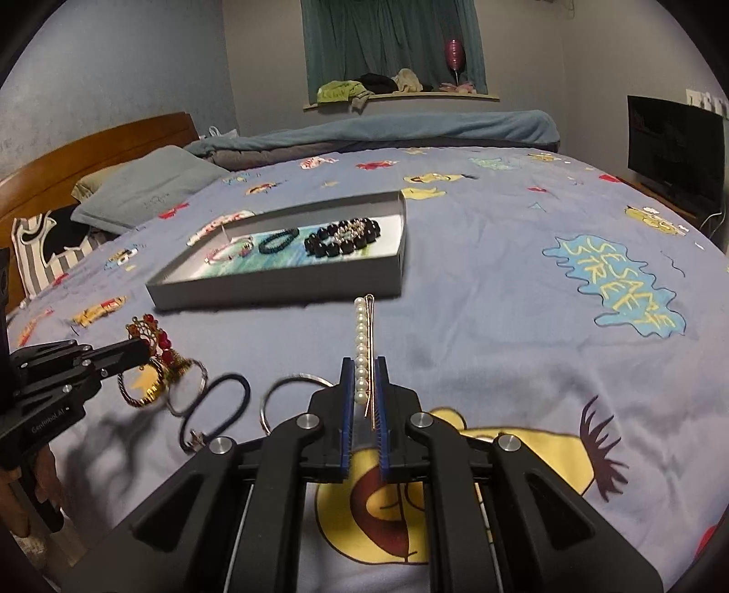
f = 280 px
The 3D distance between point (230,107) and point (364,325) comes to 106.0 inches.
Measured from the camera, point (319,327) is 7.8 inches away.
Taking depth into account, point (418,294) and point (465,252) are 3.3 inches apart.
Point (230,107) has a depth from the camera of 73.5 inches.
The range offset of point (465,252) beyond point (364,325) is 4.5 inches.
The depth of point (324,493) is 4.1 inches.
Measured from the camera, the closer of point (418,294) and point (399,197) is point (418,294).
